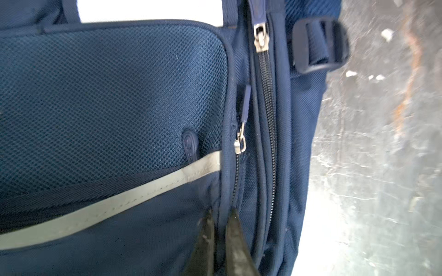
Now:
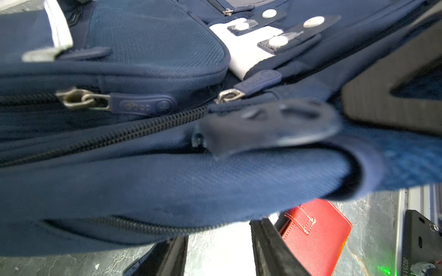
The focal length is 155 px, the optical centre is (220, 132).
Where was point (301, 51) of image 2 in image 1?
moved
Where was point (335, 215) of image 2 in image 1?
out of view
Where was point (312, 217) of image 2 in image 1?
out of view
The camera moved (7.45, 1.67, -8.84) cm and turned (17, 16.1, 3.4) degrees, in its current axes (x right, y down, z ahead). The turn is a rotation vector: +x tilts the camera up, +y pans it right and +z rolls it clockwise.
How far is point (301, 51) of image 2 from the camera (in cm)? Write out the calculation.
Same point in image 1: it moved, so can't triangulate
Estimated depth ~ 8.2 cm
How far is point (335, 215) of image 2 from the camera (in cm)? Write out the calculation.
Same point in image 1: out of view, so can't triangulate
Estimated depth ~ 21.9 cm
